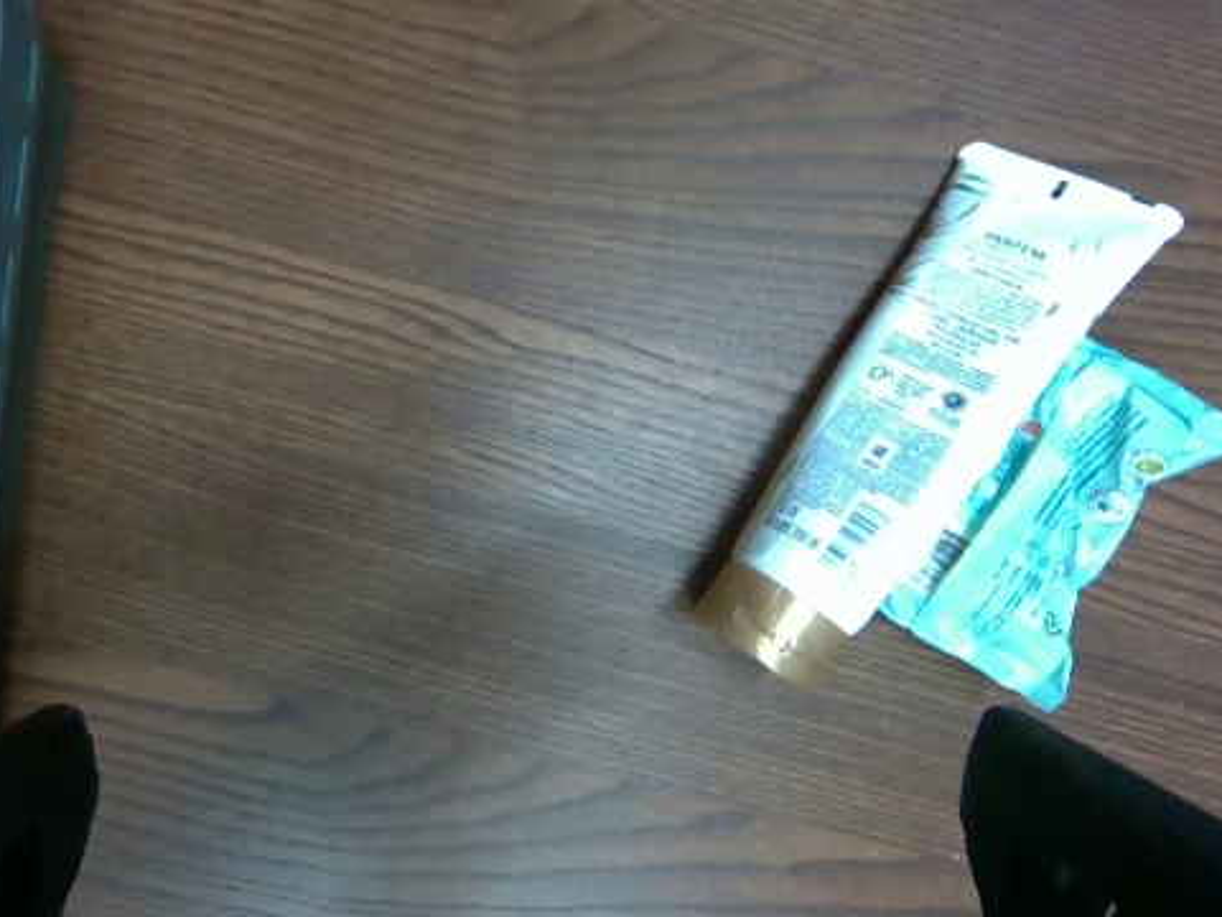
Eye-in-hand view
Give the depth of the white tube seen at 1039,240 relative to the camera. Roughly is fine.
29 cm
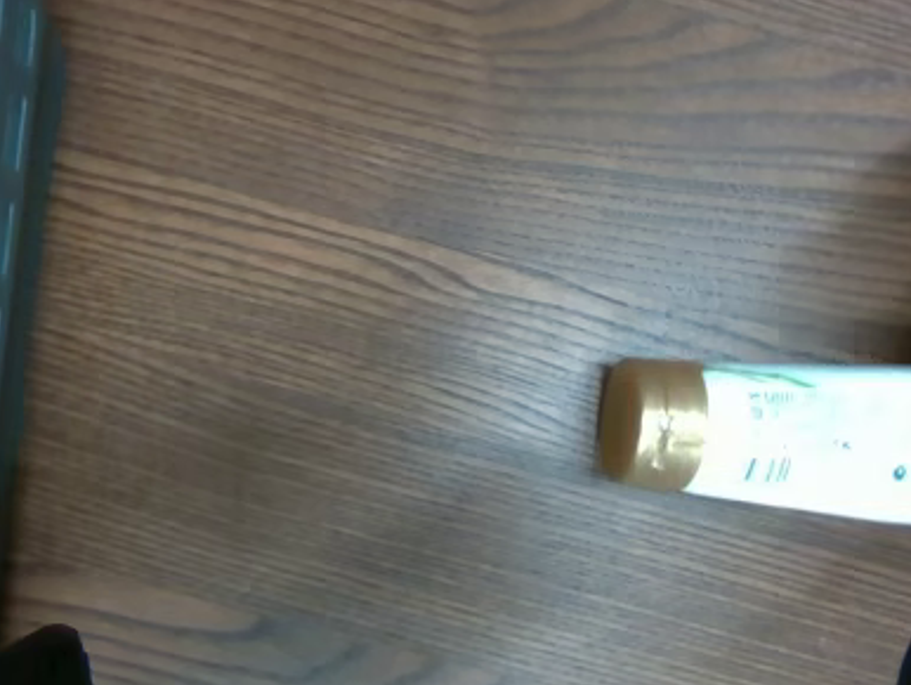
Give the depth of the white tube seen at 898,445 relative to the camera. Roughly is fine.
28 cm
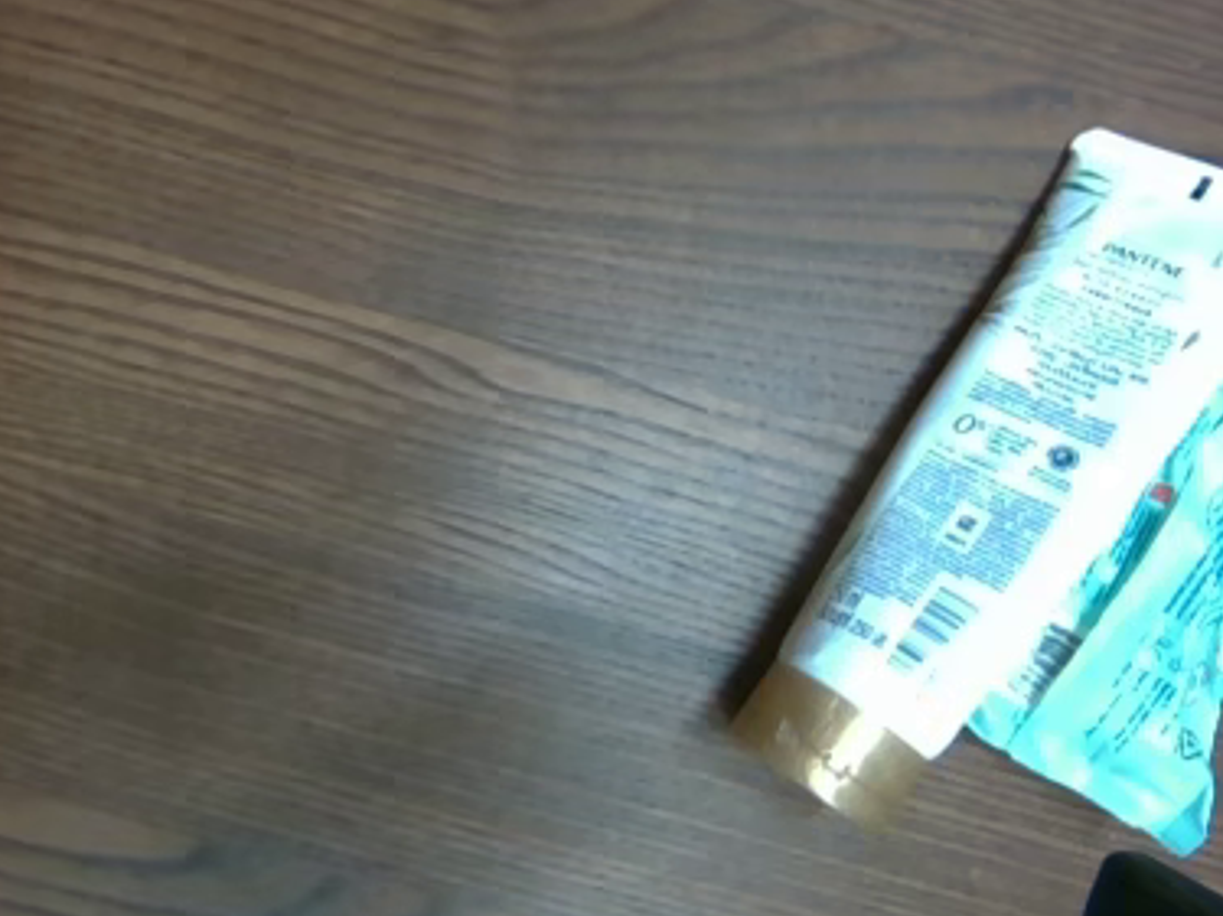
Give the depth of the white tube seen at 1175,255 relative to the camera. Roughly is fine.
29 cm
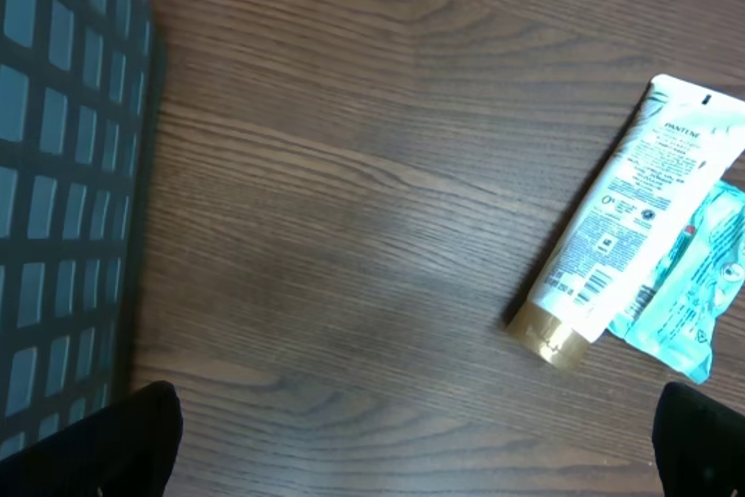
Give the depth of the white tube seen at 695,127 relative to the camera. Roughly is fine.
29 cm
